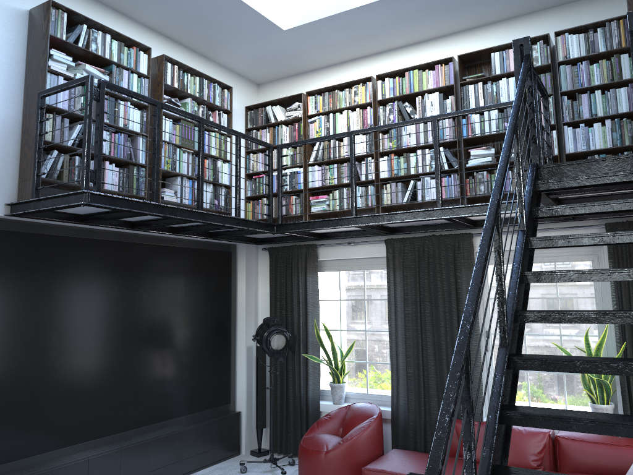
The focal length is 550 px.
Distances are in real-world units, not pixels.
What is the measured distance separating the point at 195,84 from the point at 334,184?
5.98 feet

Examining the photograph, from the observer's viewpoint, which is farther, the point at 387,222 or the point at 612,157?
the point at 387,222

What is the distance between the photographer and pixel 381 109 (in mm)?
5881

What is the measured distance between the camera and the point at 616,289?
15.3 feet

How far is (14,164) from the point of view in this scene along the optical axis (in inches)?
168

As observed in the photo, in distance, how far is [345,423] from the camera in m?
5.44

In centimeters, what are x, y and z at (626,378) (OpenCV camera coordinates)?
(259, 136, 457)

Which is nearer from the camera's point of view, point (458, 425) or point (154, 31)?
point (458, 425)

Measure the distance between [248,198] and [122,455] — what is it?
3109mm

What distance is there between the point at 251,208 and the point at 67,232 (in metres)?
2.35

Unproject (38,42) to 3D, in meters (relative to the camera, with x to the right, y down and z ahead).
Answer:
(-2.21, -1.37, 4.36)

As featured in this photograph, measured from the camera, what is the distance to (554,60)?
5223 mm

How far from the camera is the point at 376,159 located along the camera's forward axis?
5853mm

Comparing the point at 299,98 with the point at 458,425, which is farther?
the point at 299,98

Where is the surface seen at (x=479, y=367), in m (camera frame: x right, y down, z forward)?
(1.56, 1.45, 5.24)

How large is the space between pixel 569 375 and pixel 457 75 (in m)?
3.07

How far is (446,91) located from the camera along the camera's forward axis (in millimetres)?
5653

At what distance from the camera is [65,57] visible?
14.4 feet

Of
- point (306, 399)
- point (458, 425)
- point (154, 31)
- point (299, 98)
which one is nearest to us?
point (458, 425)

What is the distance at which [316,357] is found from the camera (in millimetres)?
5982

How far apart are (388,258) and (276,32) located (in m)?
2.65

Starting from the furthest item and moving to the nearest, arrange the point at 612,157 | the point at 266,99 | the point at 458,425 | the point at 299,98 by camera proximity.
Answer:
1. the point at 266,99
2. the point at 299,98
3. the point at 458,425
4. the point at 612,157

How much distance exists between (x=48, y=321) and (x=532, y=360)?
3.89 m
